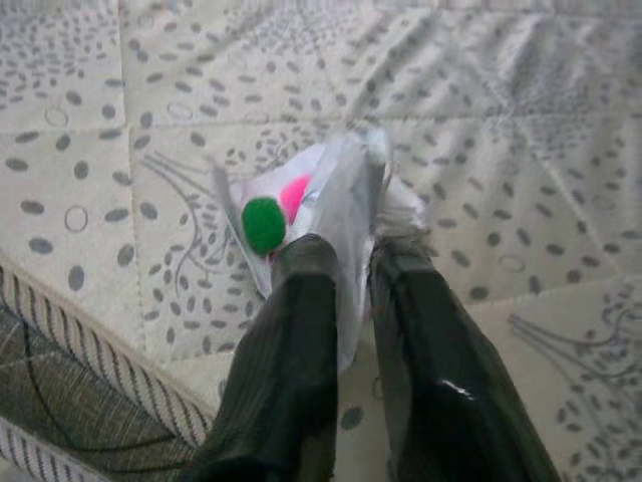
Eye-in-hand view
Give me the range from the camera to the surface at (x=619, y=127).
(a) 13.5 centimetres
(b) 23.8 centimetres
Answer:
b
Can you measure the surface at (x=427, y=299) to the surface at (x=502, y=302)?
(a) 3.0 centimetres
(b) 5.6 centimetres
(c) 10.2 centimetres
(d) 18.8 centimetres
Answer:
c
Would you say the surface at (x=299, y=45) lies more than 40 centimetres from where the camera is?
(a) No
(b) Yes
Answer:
a
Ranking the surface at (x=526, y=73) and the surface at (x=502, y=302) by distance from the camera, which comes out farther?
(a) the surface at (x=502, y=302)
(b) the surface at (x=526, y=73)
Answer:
b
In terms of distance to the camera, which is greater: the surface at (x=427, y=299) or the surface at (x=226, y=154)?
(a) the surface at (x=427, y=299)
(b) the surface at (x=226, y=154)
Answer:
b
